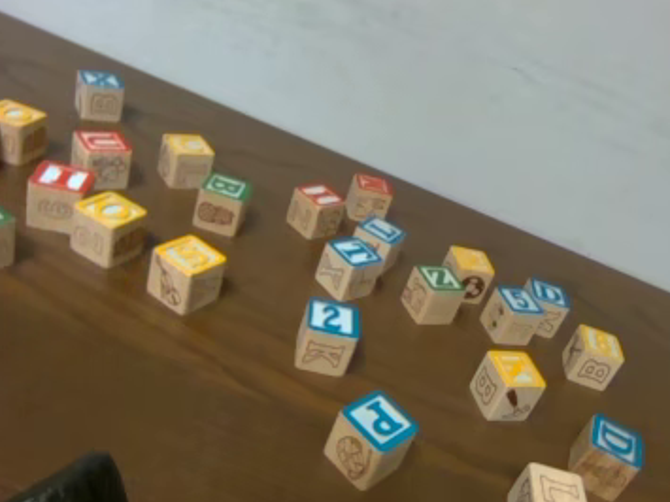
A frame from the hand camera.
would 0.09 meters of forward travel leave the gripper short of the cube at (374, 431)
Yes

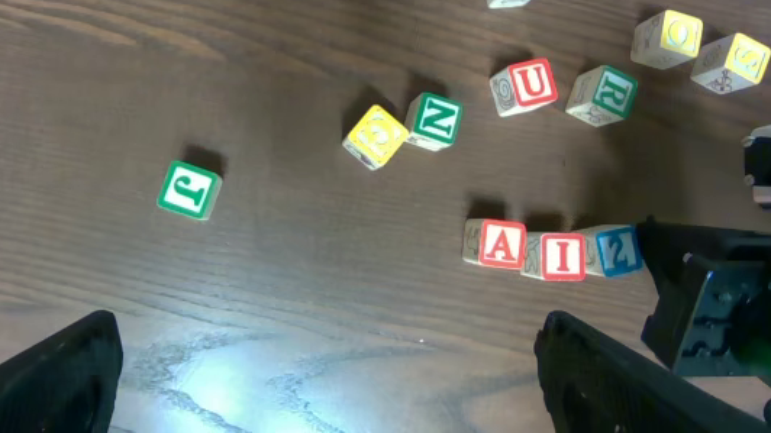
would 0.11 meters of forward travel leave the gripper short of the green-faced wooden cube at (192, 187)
Yes

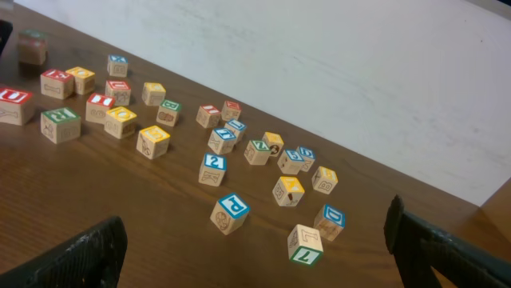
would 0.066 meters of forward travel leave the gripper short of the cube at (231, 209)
Yes

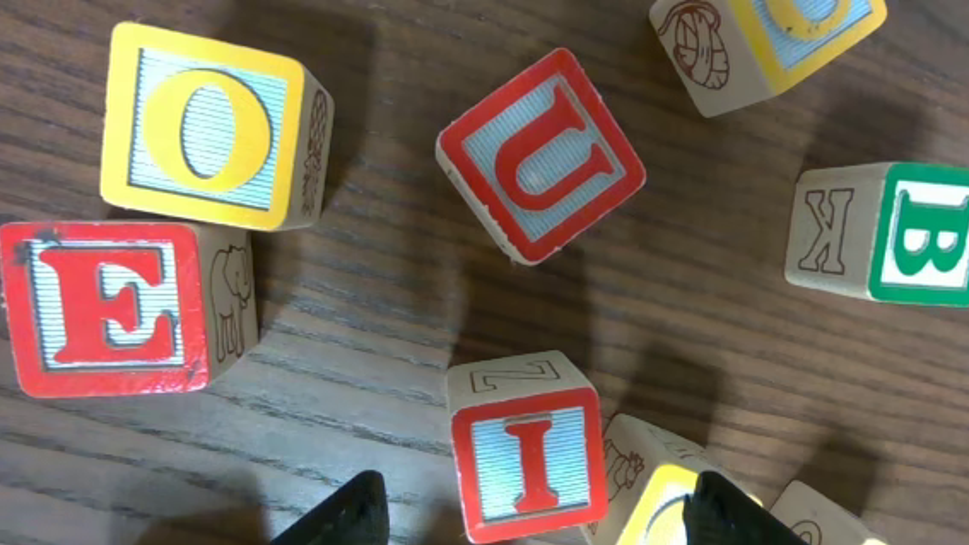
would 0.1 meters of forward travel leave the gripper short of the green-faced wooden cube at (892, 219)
No

